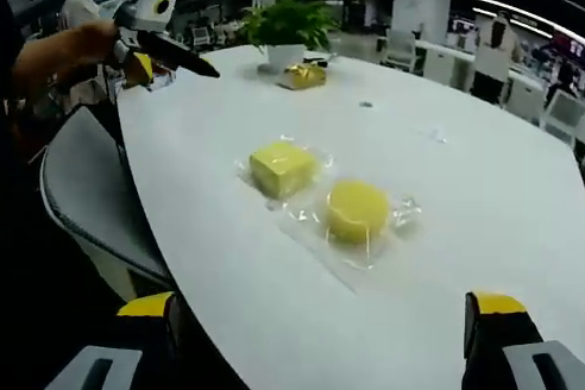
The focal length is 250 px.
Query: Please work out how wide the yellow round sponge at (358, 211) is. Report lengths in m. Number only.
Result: 0.073
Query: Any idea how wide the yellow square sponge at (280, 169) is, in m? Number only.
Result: 0.093
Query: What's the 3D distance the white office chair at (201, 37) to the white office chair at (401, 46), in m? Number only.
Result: 4.309
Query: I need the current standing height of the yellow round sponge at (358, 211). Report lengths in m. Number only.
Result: 0.042
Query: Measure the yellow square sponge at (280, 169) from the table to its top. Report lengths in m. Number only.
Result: 0.041
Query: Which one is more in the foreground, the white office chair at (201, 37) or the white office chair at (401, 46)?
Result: white office chair at (401, 46)
